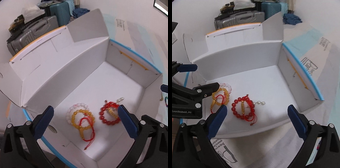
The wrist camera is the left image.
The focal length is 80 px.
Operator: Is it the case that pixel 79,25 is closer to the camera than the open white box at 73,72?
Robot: no
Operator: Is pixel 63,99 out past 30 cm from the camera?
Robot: no
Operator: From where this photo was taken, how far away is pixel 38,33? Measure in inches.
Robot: approx. 16 in
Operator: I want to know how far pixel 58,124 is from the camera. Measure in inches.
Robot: approx. 9 in
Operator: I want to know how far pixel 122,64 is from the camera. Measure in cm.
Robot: approx. 28 cm
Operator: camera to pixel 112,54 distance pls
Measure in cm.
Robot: approx. 29 cm
